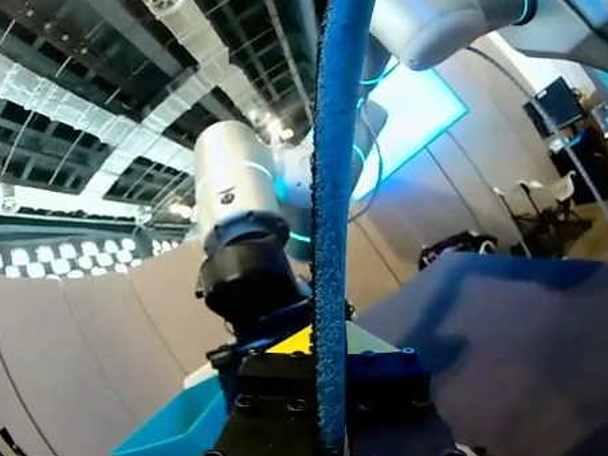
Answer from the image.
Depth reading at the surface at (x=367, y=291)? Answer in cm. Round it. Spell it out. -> Two hundred twenty centimetres
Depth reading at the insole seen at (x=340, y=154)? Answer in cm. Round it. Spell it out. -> Five centimetres
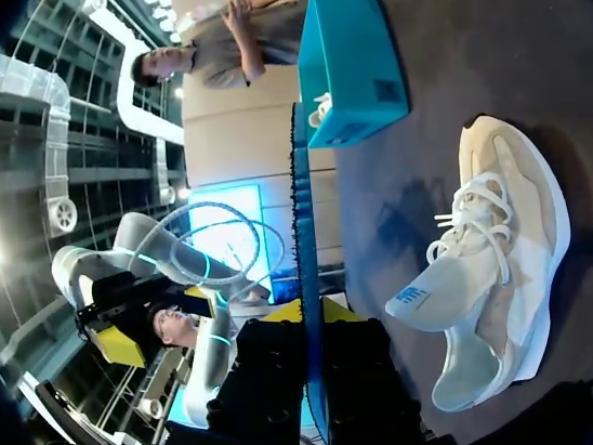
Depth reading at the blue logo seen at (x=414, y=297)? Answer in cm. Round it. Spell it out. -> Thirteen centimetres
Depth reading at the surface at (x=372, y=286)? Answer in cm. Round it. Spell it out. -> Sixty-five centimetres
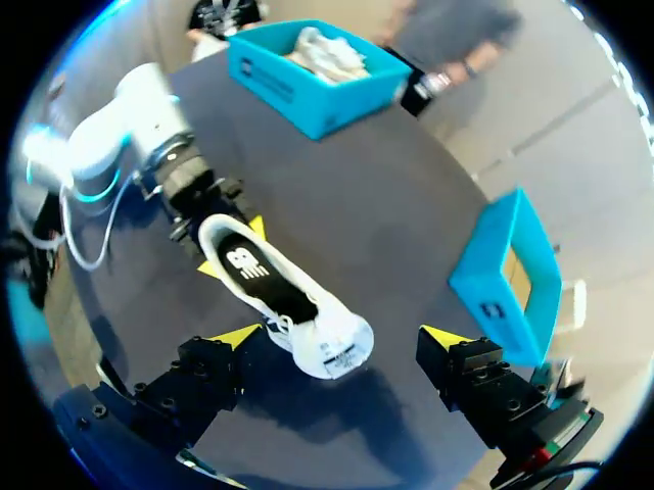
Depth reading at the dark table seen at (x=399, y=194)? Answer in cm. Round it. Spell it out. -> Forty-three centimetres
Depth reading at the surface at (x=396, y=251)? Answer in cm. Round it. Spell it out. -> Forty centimetres
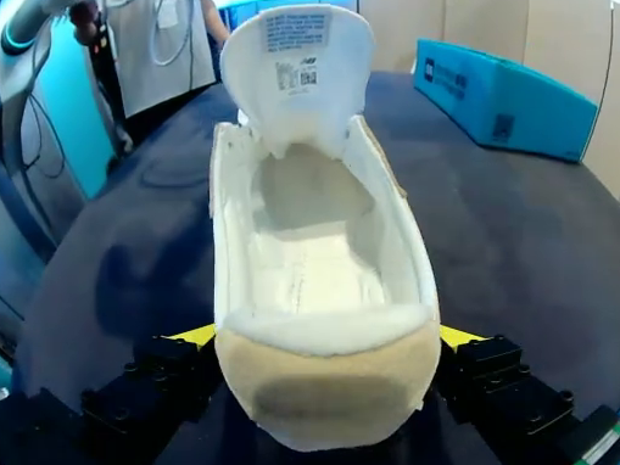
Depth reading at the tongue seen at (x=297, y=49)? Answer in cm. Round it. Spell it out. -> Eleven centimetres
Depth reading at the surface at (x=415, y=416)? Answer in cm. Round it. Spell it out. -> Eleven centimetres
